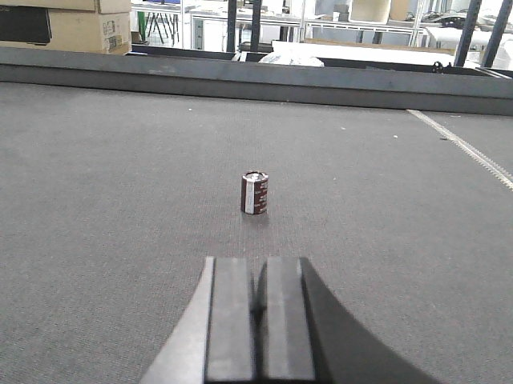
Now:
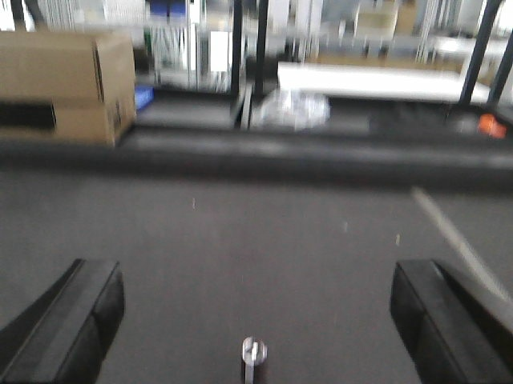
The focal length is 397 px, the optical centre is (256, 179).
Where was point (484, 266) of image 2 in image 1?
[482, 155]
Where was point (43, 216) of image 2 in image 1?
[37, 110]
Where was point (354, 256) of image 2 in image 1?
[352, 145]
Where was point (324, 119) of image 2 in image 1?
hidden
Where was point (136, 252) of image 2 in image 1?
[132, 135]
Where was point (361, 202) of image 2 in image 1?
[358, 114]
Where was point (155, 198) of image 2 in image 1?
[151, 104]
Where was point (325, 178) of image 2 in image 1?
[322, 96]
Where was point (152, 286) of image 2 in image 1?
[149, 155]
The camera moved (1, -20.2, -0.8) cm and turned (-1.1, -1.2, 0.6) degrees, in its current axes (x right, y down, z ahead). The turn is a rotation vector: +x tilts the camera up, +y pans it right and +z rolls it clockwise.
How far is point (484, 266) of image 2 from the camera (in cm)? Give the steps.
Match in image 1: (482, 155)
Lens distortion: small
Corrected for the turn = (482, 155) rotated by (1.1, 1.2, -0.6) degrees = (493, 145)
Disparity in y = 145 - 266 = -121 px
Pixels from centre = 145 - 179 = -34 px
Depth = (focal length × move down - pixels from centre × move ahead) / disparity = (397 × (-20.2) - (-34) × (-0.8)) / (-121) = (-8019.4 - 27.2) / (-121) = -8046.6 / (-121) = 66.5 cm
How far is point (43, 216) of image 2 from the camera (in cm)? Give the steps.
Match in image 1: (37, 110)
Lens distortion: small
Corrected for the turn = (37, 110) rotated by (1.1, 1.2, -0.6) degrees = (46, 105)
Disparity in y = 105 - 216 = -111 px
Pixels from centre = 105 - 179 = -74 px
Depth = (focal length × move down - pixels from centre × move ahead) / disparity = (397 × (-20.2) - (-74) × (-0.8)) / (-111) = (-8019.4 - 59.2) / (-111) = -8078.6 / (-111) = 72.8 cm
